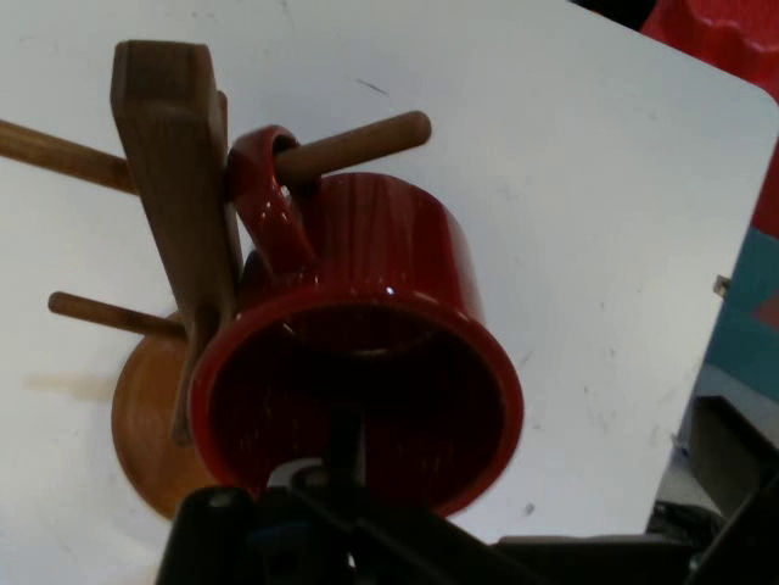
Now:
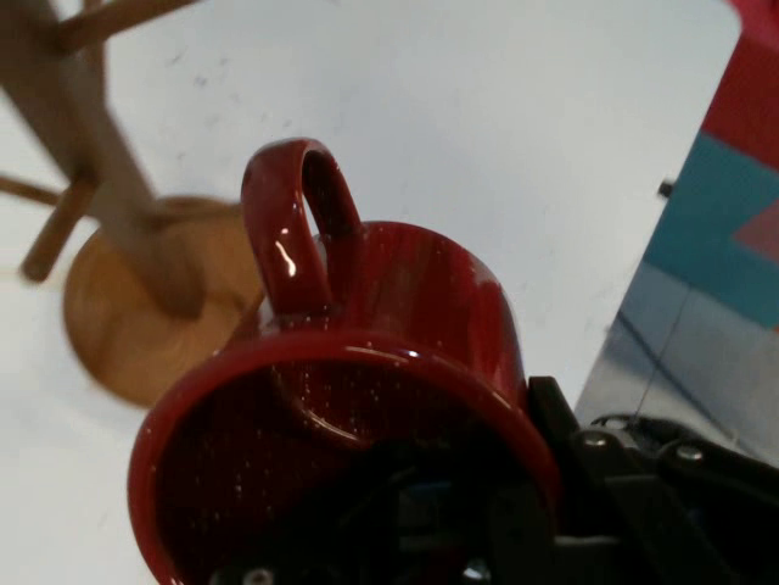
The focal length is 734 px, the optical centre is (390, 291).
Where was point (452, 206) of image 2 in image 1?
[507, 306]
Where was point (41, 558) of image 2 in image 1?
out of view
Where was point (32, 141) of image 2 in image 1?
[74, 244]
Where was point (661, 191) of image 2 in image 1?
[718, 286]
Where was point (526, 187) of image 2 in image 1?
[581, 286]
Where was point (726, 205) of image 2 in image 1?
[744, 284]
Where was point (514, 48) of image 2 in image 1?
[559, 145]
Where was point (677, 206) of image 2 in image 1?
hidden
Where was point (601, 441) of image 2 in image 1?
on the gripper
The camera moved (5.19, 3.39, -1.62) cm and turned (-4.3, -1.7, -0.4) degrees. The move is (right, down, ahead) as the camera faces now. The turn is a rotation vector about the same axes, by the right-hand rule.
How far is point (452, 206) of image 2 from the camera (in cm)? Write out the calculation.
In image 1: (507, 306)
Lens distortion: small
Corrected for the turn = (507, 306) rotated by (4.3, 1.7, 0.4) degrees = (530, 252)
Shift in x = 530 − 452 = 78 px
Pixels from centre = 530 − 390 = 140 px
Depth = (focal length × move right − pixels from centre × move ahead) ÷ shift = (734 × 5.19 − 140 × (-1.62)) ÷ 78 = (3809.46 − (-226.8)) ÷ 78 = 4036.26 ÷ 78 = 51.7 cm
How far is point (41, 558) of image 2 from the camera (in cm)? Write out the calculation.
In image 1: out of view, so can't triangulate
Depth by eye ≈ 43.1 cm
